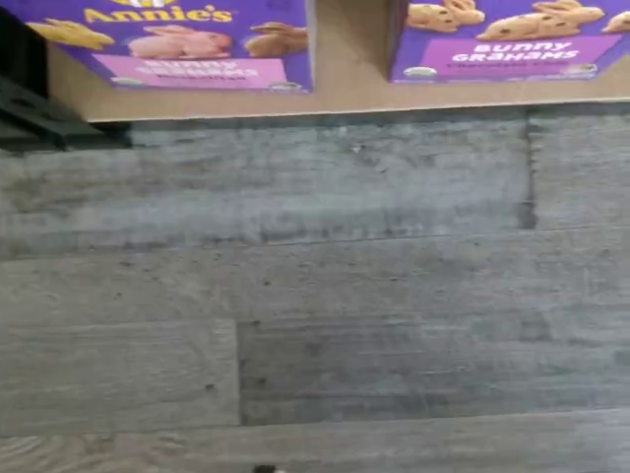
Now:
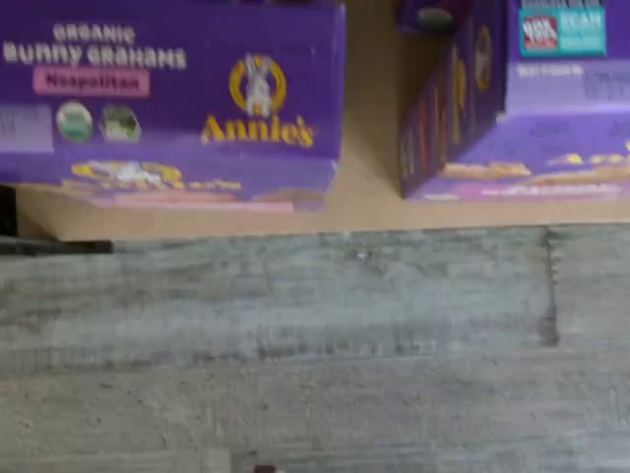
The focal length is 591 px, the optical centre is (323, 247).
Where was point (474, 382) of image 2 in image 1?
[457, 262]
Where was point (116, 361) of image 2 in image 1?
[135, 243]
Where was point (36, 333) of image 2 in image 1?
[64, 218]
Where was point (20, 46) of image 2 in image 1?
out of view
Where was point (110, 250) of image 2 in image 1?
[130, 144]
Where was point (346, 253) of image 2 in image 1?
[341, 147]
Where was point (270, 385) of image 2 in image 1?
[272, 265]
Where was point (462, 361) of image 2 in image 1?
[446, 243]
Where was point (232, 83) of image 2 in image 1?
out of view
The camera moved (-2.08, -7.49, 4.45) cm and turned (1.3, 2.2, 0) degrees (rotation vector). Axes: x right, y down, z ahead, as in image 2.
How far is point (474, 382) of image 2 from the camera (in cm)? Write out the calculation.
In image 1: (457, 262)
Lens distortion: small
Without the rotation = (457, 262) rotated by (-1.3, -2.2, 0) degrees = (433, 275)
Disparity in y = 275 − 382 = -107 px
Pixels from centre = 275 − 247 = 28 px
Depth = (focal length × move down − pixels from centre × move ahead) ÷ disparity = (591 × (-7.49) − 28 × 4.45) ÷ (-107) = (-4426.59 − 124.6) ÷ (-107) = -4551.19 ÷ (-107) = 42.5 cm
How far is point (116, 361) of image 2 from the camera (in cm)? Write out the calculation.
In image 1: (135, 243)
Lens distortion: small
Without the rotation = (135, 243) rotated by (-1.3, -2.2, 0) degrees = (110, 256)
Disparity in y = 256 − 361 = -105 px
Pixels from centre = 256 − 247 = 9 px
Depth = (focal length × move down − pixels from centre × move ahead) ÷ disparity = (591 × (-7.49) − 9 × 4.45) ÷ (-105) = (-4426.59 − 40.05) ÷ (-105) = -4466.64 ÷ (-105) = 42.5 cm
